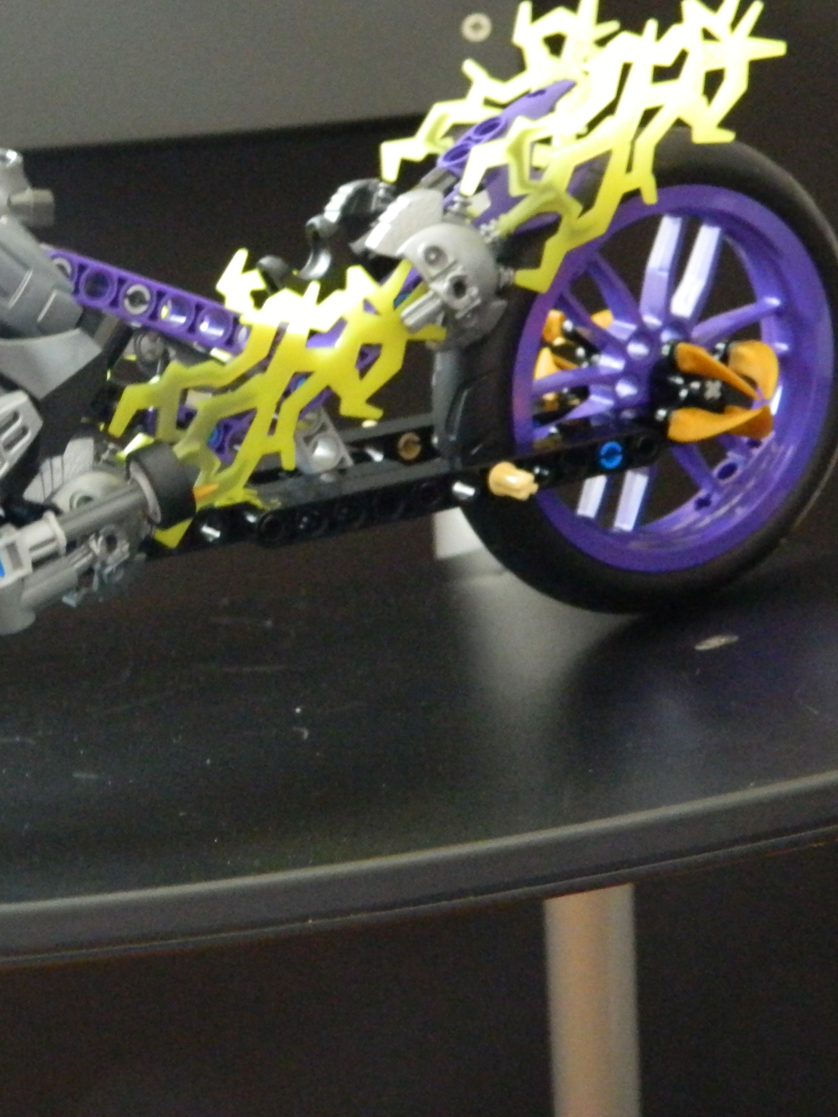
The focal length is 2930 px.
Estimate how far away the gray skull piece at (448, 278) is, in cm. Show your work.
Edge pixels: (452, 221), (452, 343)
Real size ≈ 2.1 cm
Size in the image = 343 - 221 = 122 px
Distance from the camera = focal length * real size / size in the image = 2930 * 2.1 / 122 = 50.4 cm
